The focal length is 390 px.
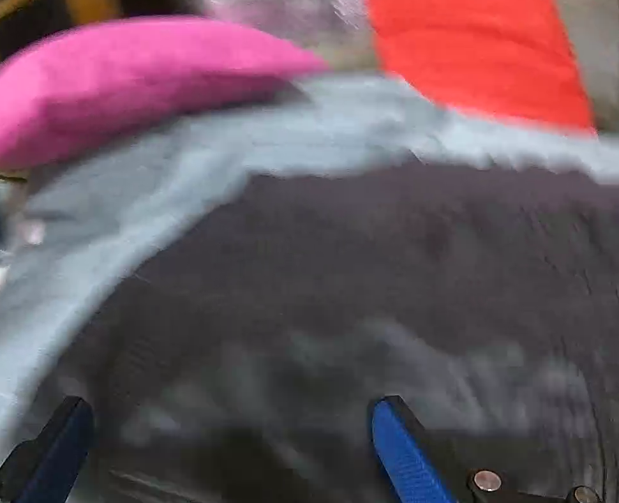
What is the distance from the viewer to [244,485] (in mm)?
118

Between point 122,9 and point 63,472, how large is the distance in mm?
814

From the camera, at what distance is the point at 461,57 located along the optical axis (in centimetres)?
56.6

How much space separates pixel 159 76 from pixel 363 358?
0.310 m

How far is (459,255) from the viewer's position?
0.621 feet

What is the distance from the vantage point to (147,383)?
6.01 inches

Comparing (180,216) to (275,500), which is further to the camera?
(180,216)

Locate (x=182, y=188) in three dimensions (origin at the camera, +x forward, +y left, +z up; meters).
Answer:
(0.376, 0.125, 0.065)

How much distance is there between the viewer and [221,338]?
17.0 centimetres

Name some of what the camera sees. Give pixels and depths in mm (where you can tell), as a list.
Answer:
- pink pillow (117, 91): 314 mm
- light grey sheet (129, 251)
- dark grey quilted garment (422, 315): 160 mm

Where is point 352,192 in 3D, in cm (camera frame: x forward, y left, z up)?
(27.2, -3.1, 4.1)

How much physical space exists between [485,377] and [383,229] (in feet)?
0.355

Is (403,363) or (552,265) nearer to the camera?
(403,363)

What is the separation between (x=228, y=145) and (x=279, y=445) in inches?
12.64

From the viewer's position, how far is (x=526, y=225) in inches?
8.12

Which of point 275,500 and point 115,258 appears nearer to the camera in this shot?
point 275,500

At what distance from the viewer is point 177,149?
391 mm

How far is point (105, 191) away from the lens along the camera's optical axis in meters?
0.391
